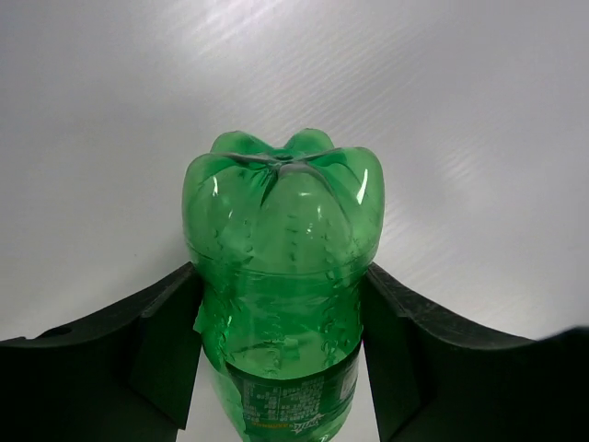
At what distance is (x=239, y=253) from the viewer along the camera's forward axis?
0.354ft

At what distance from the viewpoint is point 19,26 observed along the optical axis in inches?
6.26

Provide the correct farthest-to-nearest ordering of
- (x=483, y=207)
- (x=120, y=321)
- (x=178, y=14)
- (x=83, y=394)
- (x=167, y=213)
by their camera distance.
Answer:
1. (x=483, y=207)
2. (x=167, y=213)
3. (x=178, y=14)
4. (x=120, y=321)
5. (x=83, y=394)

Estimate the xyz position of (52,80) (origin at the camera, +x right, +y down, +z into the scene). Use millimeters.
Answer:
(-114, -68, 166)

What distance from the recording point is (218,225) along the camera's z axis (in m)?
0.108

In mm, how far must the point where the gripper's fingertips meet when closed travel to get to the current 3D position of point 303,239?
46

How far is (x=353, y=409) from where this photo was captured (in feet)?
0.810

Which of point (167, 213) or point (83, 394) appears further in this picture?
point (167, 213)

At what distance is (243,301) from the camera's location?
115mm

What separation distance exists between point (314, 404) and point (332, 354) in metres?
0.021

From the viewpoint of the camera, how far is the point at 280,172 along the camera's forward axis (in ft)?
0.345

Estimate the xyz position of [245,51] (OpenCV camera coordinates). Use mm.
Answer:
(-25, -86, 176)

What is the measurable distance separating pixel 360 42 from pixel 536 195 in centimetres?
14.7

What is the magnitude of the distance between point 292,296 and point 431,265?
0.143 meters

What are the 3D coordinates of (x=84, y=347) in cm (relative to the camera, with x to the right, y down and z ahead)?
(-3.7, 2.1, 6.3)

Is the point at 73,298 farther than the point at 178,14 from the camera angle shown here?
Yes

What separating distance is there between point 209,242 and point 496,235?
195mm

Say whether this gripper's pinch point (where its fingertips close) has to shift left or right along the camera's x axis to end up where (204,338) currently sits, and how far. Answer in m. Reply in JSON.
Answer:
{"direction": "left", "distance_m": 0.028}

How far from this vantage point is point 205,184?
0.356ft

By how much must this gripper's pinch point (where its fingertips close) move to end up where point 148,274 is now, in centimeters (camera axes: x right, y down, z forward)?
(-7.6, 1.1, 4.9)

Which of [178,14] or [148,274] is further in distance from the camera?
[148,274]

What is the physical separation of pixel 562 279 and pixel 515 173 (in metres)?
0.090

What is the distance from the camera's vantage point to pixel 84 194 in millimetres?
182

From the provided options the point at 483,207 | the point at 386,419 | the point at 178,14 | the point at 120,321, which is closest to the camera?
the point at 120,321

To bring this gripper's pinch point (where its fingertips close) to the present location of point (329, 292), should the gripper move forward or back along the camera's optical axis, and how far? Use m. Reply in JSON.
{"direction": "back", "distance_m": 0.034}

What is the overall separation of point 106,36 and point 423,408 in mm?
193

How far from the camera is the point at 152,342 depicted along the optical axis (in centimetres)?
9.0
